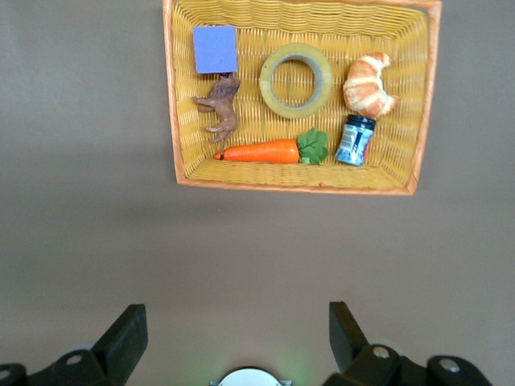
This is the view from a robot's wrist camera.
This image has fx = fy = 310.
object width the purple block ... 0.059 metres
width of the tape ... 0.111 metres
